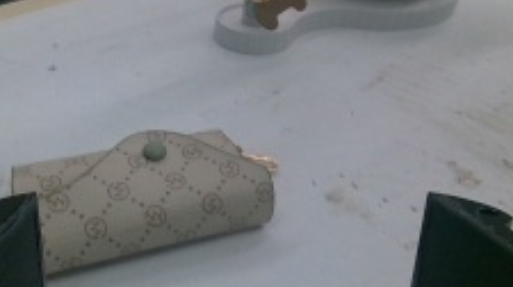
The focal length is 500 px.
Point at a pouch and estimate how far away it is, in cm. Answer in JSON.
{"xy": [144, 203], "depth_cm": 20.2}
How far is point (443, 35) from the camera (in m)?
0.388
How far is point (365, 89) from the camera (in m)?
0.323
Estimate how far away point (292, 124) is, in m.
0.293
